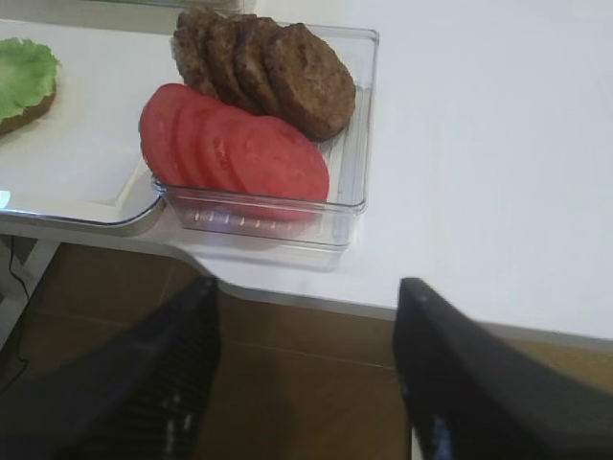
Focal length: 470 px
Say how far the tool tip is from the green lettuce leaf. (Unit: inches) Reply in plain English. The gap from the gripper tips to the green lettuce leaf is around 15.4 inches.
